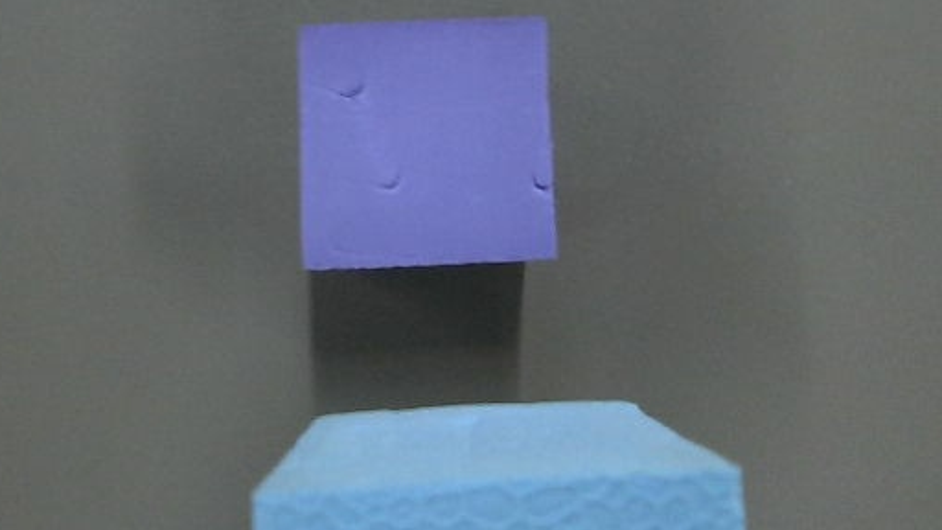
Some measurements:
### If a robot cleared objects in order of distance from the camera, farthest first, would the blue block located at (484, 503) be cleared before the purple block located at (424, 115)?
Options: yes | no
no

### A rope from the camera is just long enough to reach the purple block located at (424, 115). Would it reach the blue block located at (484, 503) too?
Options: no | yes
yes

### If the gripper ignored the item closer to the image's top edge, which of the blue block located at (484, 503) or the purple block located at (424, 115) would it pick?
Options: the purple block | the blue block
the blue block

